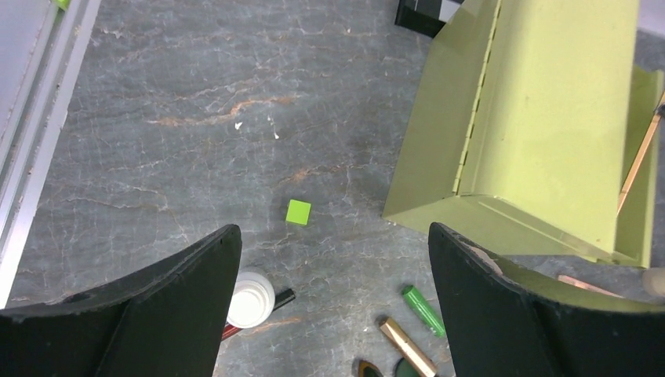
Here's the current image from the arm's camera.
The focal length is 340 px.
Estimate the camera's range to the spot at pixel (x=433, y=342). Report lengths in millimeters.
Looks like 416 millimeters.
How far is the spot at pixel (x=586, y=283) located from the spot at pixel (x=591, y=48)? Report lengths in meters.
Roughly 0.336 meters.
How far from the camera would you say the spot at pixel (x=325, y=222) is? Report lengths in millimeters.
Approximately 414 millimeters.
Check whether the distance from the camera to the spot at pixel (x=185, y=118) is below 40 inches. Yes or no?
yes
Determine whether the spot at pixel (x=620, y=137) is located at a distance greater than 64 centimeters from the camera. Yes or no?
no
